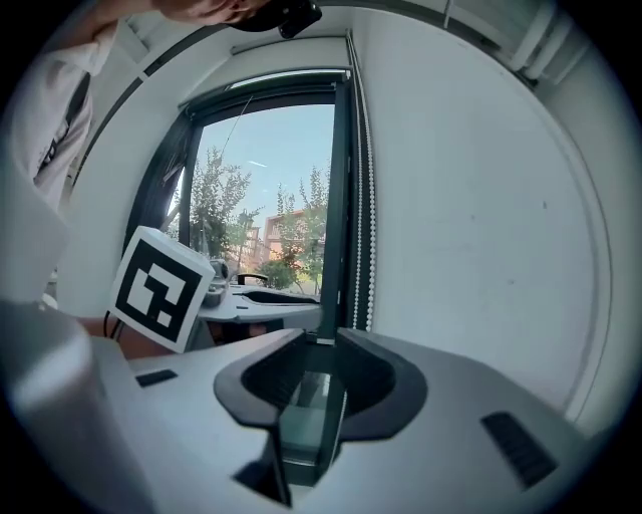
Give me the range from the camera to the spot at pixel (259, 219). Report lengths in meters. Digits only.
0.510
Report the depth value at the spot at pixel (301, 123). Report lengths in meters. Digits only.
0.469
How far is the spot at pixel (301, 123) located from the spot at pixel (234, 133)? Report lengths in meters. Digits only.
0.298
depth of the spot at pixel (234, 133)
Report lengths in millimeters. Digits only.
490
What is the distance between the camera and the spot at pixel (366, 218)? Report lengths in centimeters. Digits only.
24.3
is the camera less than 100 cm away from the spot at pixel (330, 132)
Yes.
